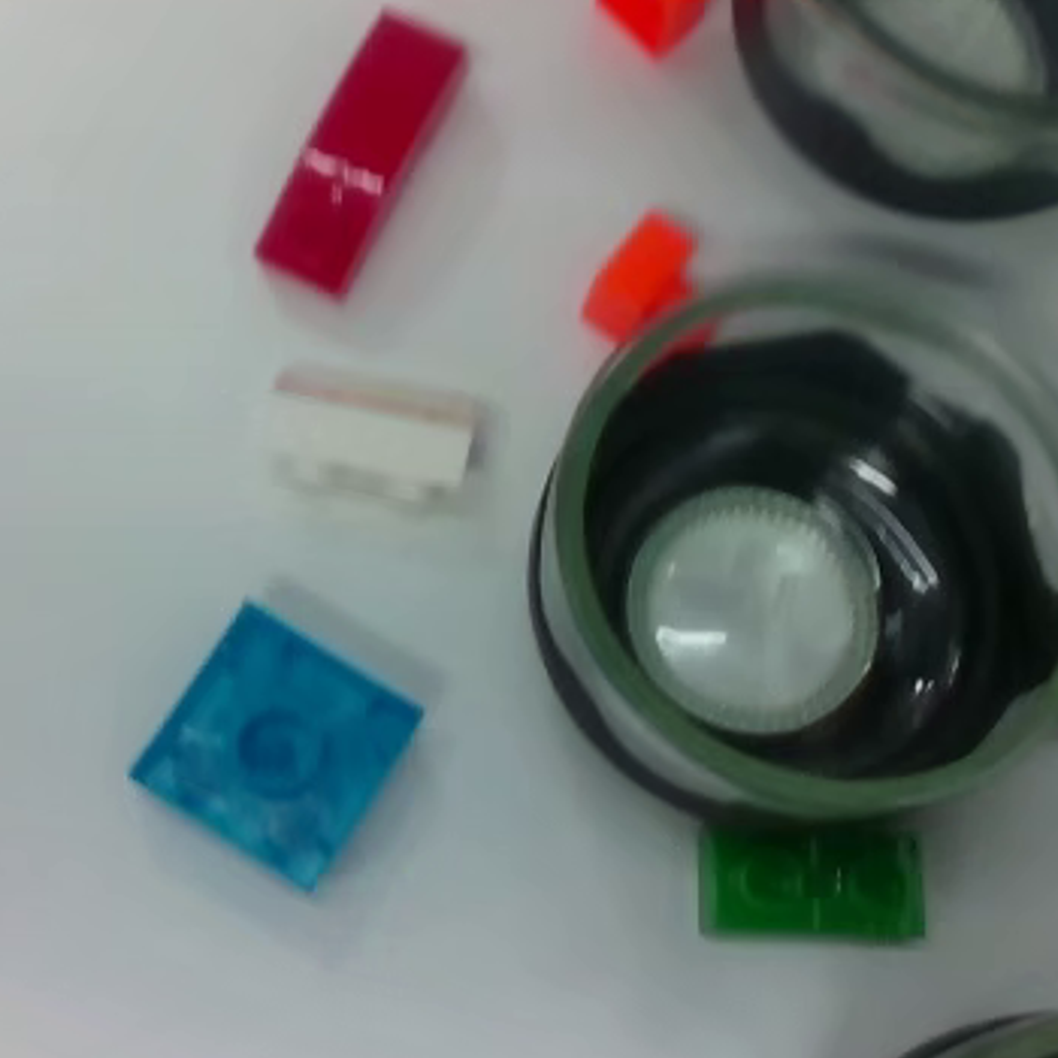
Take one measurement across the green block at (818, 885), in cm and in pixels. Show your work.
Physical size ≈ 3.2 cm
Edge pixels: (699, 885), (920, 885)
Apparent size = 920 - 699 = 221 px
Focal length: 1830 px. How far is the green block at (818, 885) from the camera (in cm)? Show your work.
Distance from the camera = focal length × physical size / apparent size = 1830 × 3.2 / 221 = 26.5 cm
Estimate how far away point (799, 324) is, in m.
0.261
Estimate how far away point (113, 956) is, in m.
0.266
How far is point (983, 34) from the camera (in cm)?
31.4
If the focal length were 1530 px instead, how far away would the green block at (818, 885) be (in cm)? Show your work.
Distance from the camera = focal length × physical size / apparent size = 1530 × 3.2 / 221 = 22.2 cm
